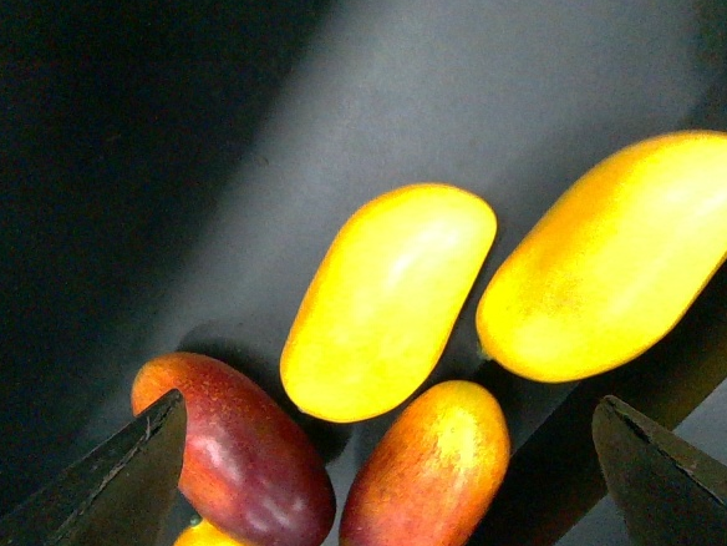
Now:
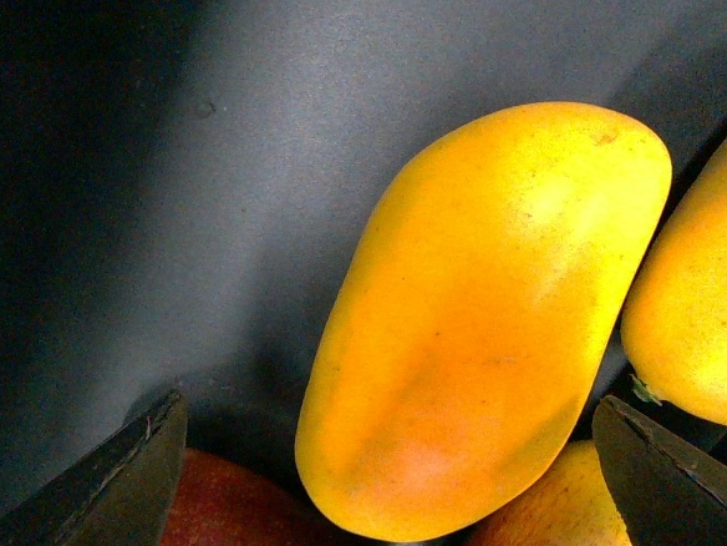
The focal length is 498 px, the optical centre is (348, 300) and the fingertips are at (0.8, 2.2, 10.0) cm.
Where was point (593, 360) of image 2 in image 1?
[442, 334]
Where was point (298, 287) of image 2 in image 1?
[299, 271]
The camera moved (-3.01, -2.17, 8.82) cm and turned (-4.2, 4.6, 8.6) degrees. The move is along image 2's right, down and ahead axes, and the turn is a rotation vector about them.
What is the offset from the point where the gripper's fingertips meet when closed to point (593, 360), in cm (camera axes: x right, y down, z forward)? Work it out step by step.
Match in image 1: (442, 334)
Lens distortion: small
With the camera's turn undone = (442, 334) rotated by (4.2, -4.6, -8.6) degrees = (402, 286)
Disparity in x = 402 − 593 = -191 px
Pixels from centre = 402 − 348 = 54 px
Depth = (focal length × move right − pixels from centre × move ahead) / disparity = (498 × (-3.01) − 54 × 8.82) / (-191) = (-1498.98 − 476.28) / (-191) = -1975.26 / (-191) = 10.3 cm
Right of the camera = (x − centre x) × depth / focal length = (593 − 348) × 10.3 / 498 = 5.1 cm
Down from the camera = (y − centre y) × depth / focal length = (360 − 300) × 10.3 / 498 = 1.2 cm
Offset = (right, down, depth) − fingertips = (5.1, 1.2, 10.3) − (0.8, 2.2, 10.0) = (4.3, -1.0, 0.3) cm
Between the fingers? maybe
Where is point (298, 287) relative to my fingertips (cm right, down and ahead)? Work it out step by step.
Match in image 1: (299, 271)
Lens distortion: small
With the camera's turn undone = (299, 271) rotated by (4.2, -4.6, -8.6) degrees = (251, 245)
Disparity in x = 251 − 298 = -47 px
Pixels from centre = 251 − 348 = -97 px
Depth = (focal length × move right − pixels from centre × move ahead) / disparity = (498 × (-3.01) − (-97) × 8.82) / (-47) = (-1498.98 − (-855.54)) / (-47) = -643.44 / (-47) = 13.7 cm
Right of the camera = (x − centre x) × depth / focal length = (298 − 348) × 13.7 / 498 = -1.4 cm
Down from the camera = (y − centre y) × depth / focal length = (287 − 300) × 13.7 / 498 = -0.4 cm
Offset = (right, down, depth) − fingertips = (-1.4, -0.4, 13.7) − (0.8, 2.2, 10.0) = (-2.2, -2.6, 3.7) cm
Between the fingers? no
